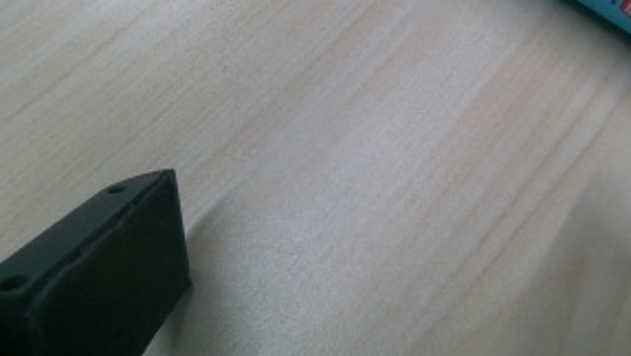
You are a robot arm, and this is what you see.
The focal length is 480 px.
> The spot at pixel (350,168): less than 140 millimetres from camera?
yes
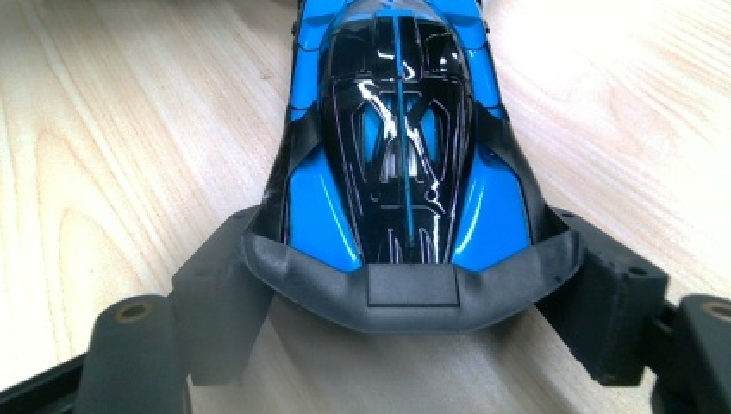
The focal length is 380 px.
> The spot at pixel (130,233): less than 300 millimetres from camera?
yes
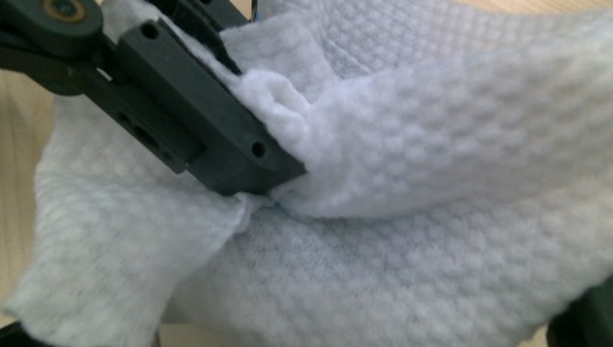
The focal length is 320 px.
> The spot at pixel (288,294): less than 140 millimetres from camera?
yes
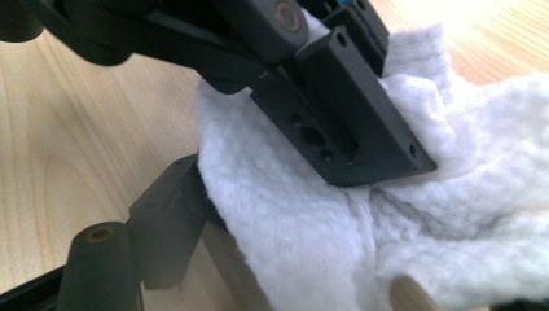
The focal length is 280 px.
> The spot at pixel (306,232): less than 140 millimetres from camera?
yes
